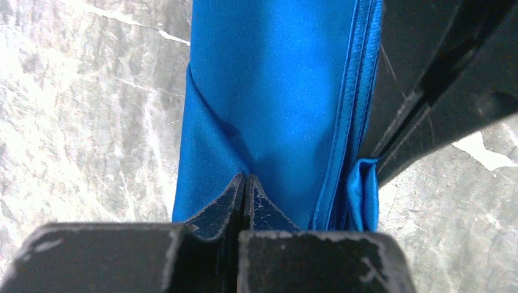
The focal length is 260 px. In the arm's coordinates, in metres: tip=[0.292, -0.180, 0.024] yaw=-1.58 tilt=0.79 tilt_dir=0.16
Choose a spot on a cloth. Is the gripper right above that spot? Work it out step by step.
Cloth: at (281, 69)
Where the gripper would land: (251, 175)
Gap right in the picture ≈ 0.017 m
Gap up in the picture ≈ 0.061 m
Picture right, in the arm's axes = (cos(yaw), sin(yaw)) = (cos(-1.58), sin(-1.58)) = (-0.009, -1.000)
Picture up, in the arm's axes = (-sin(yaw), cos(yaw)) = (1.000, -0.009)
Move = gap right · picture right + gap up · picture up = 0.017 · (-0.009, -1.000) + 0.061 · (1.000, -0.009) = (0.061, -0.018) m
Target = tip + move = (0.292, -0.180) + (0.061, -0.018) = (0.353, -0.198) m
Distance to move = √(0.061² + (-0.018)²) = 0.064 m
Lined up (within 0.02 m)? 0.064 ≥ 0.02, so no
